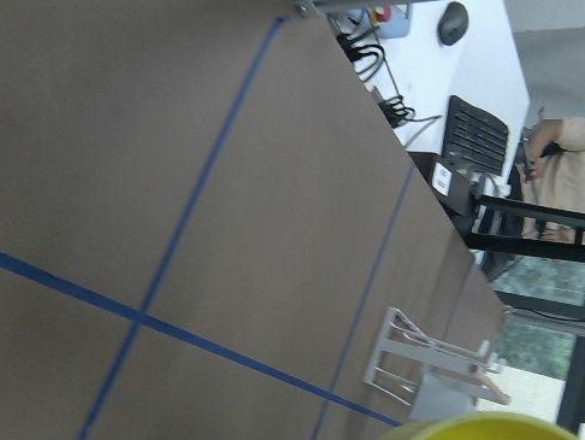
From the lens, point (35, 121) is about 16.3 inches away.
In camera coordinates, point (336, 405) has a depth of 32.4 inches.
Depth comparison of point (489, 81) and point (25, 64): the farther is point (489, 81).
